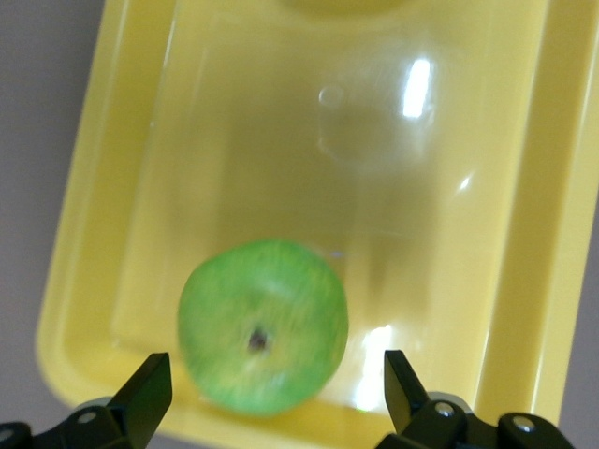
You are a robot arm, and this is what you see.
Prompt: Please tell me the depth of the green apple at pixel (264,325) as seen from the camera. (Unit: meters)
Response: 0.137m

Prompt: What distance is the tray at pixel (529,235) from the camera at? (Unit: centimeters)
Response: 18.3cm

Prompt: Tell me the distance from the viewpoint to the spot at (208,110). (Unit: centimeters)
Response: 21.9cm

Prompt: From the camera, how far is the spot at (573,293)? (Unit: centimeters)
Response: 16.6cm

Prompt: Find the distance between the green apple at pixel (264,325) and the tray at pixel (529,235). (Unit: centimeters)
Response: 14.2cm

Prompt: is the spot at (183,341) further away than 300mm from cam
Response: No

